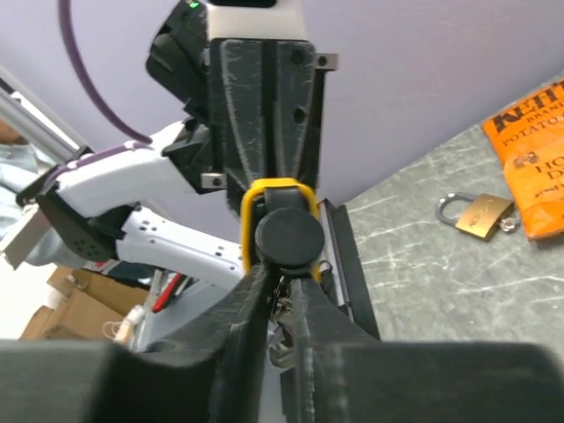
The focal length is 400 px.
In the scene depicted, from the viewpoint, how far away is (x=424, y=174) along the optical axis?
2.321 ft

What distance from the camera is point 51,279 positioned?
7.912 ft

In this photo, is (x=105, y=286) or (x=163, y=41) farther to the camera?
(x=105, y=286)

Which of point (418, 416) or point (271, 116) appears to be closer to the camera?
point (418, 416)

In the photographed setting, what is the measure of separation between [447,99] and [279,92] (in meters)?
0.59

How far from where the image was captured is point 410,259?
1.966 ft

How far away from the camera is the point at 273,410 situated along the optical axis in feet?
1.87

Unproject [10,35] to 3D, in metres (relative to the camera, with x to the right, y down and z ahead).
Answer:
(-0.425, -0.276, 0.647)

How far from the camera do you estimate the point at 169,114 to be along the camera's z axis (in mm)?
717

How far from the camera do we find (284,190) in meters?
0.15

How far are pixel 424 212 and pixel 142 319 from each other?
0.74 metres

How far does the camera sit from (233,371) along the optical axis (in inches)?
2.48

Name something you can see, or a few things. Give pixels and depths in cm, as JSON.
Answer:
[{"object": "orange chips bag", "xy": [555, 146], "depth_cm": 53.1}, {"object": "brass padlock", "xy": [478, 214], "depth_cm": 55.4}]

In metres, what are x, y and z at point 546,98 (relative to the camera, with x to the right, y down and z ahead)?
(0.391, -0.168, 0.582)

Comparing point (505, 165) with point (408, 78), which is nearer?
point (505, 165)

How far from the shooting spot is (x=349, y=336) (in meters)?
0.08

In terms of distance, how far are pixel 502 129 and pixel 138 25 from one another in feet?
1.92

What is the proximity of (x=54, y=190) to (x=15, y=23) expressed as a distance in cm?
35.0
